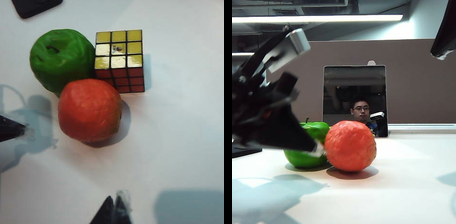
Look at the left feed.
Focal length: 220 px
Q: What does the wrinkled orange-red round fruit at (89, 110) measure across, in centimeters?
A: About 6.7 centimeters
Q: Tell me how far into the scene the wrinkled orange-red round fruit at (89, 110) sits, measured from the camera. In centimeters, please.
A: About 21.4 centimeters
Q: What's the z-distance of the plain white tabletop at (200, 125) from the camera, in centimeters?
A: About 27.6 centimeters
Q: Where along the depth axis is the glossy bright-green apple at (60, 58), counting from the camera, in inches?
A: About 9.6 inches
